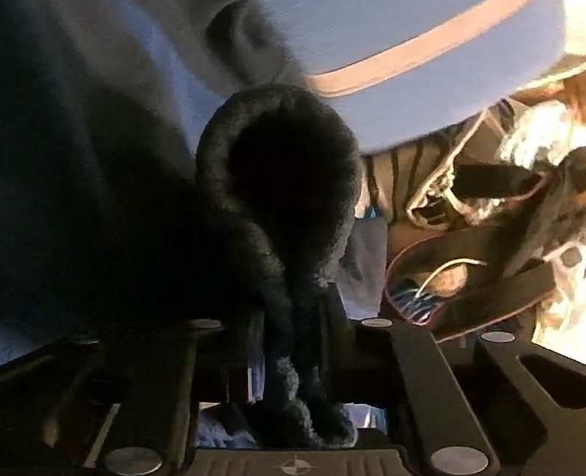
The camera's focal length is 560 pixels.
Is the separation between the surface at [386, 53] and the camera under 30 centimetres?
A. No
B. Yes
A.
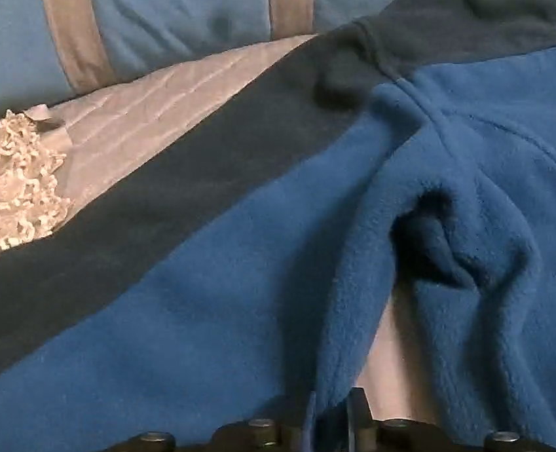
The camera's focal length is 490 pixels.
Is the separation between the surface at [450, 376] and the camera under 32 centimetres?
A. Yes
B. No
A.
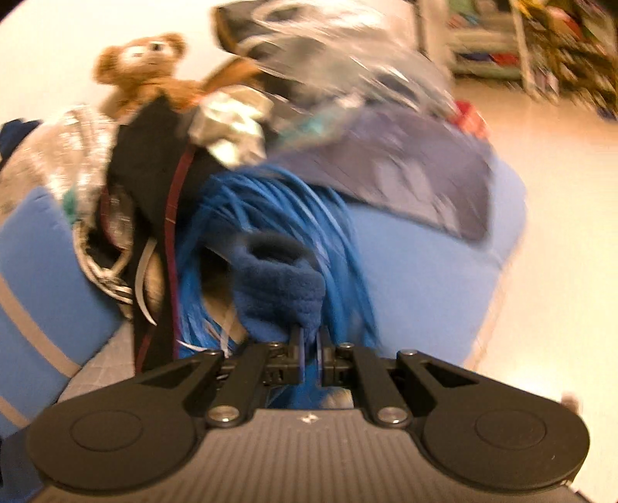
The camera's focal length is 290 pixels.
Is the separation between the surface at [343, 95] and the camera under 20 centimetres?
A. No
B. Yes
A.
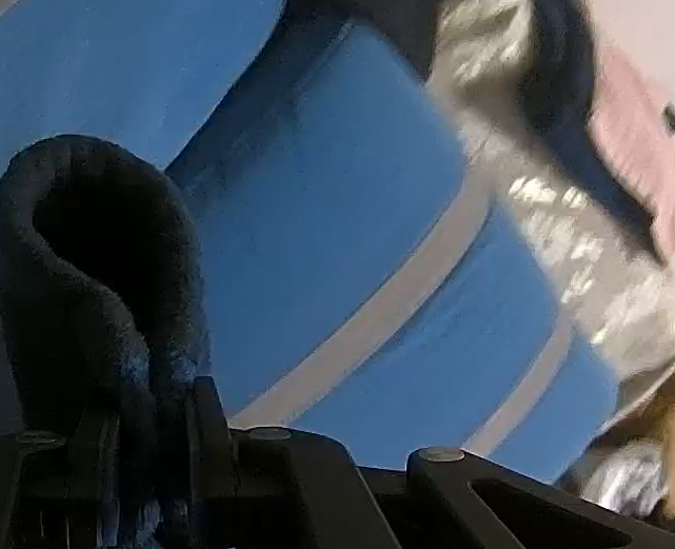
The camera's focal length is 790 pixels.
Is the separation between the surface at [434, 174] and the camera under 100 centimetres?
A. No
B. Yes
B.
